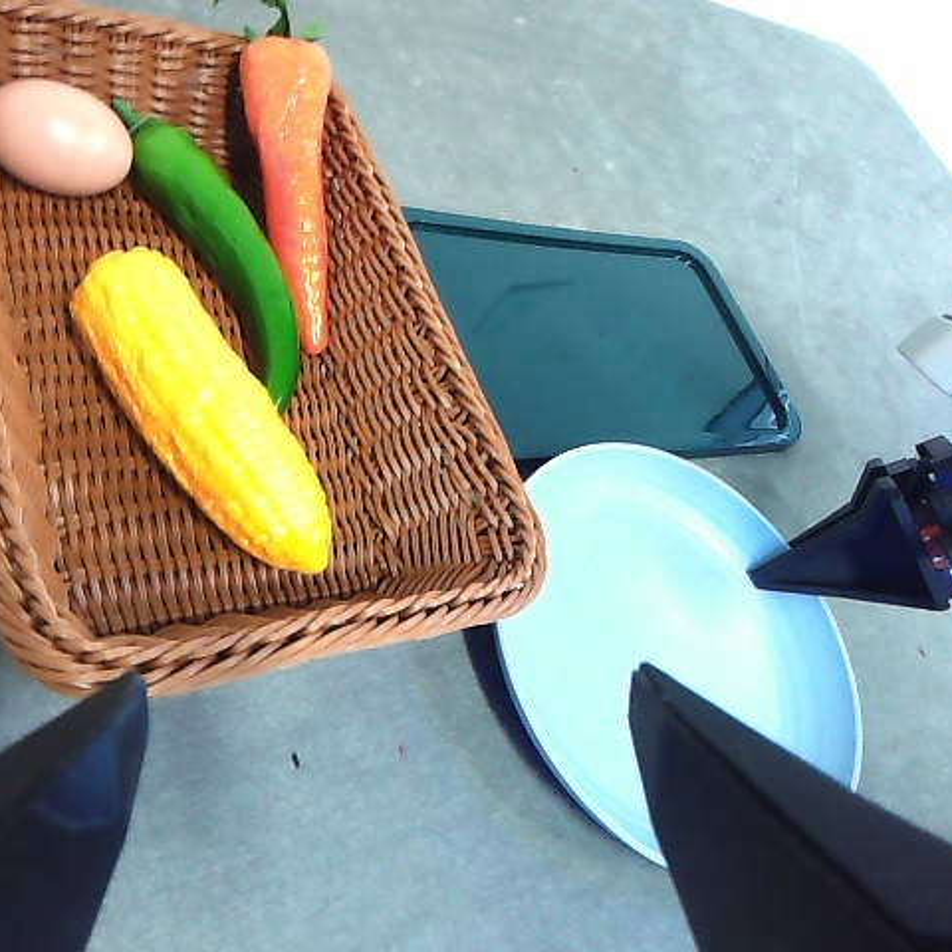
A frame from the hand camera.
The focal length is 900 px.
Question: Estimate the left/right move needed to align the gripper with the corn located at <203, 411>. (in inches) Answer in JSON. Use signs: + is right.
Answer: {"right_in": -2.6}

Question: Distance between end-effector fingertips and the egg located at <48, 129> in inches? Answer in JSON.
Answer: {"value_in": 12.8}

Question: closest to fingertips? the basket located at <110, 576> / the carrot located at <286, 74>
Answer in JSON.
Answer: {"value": "basket"}

